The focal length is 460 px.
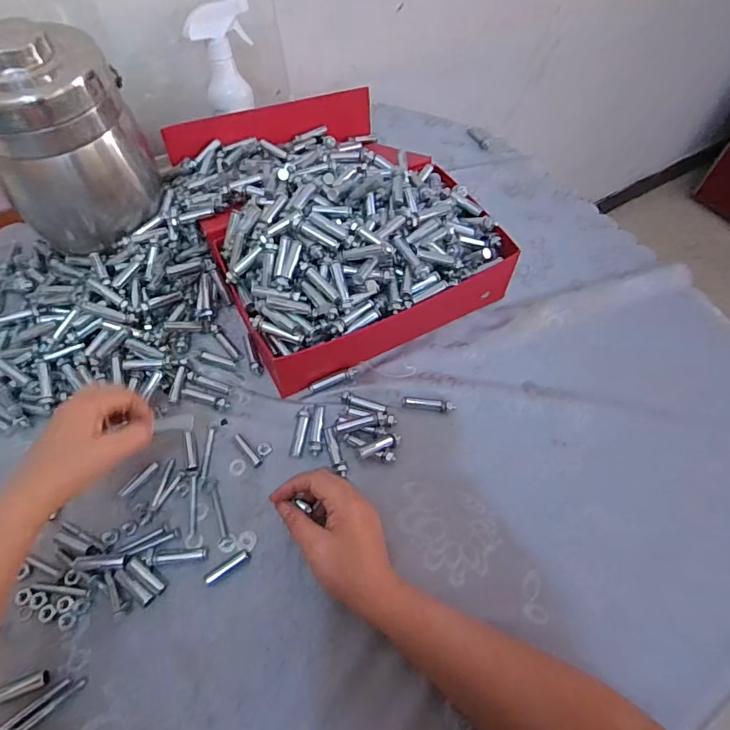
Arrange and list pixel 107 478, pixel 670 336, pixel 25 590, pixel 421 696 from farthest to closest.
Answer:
pixel 670 336, pixel 107 478, pixel 25 590, pixel 421 696

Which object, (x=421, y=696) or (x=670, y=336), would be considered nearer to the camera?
(x=421, y=696)

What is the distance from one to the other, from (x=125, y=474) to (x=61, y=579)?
0.101m

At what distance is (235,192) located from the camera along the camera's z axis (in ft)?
1.808

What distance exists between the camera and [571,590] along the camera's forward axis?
0.409m

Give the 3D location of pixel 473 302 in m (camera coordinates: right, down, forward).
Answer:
(0.127, -0.073, 0.545)

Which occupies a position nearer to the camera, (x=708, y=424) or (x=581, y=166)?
(x=708, y=424)

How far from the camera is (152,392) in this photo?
483 millimetres

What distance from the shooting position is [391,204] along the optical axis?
1.638 feet

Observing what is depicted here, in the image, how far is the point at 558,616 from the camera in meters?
0.396

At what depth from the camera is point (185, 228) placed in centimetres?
55.2

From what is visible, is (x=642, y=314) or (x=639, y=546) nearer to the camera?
(x=639, y=546)

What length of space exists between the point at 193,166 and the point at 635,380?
59.8 cm

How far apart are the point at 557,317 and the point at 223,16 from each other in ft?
1.807

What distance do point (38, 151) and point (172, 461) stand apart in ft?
1.096

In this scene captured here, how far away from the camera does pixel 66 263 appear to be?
554mm

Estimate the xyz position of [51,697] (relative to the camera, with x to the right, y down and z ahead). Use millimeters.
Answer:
(-244, 258, 360)

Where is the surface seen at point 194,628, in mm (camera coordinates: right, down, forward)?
(-142, 220, 387)

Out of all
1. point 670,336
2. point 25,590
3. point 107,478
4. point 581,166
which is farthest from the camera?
point 581,166

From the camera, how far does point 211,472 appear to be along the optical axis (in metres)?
0.454

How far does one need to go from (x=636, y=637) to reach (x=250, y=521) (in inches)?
13.83

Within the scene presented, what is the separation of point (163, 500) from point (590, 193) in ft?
5.970

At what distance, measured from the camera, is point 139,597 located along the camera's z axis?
15.42 inches
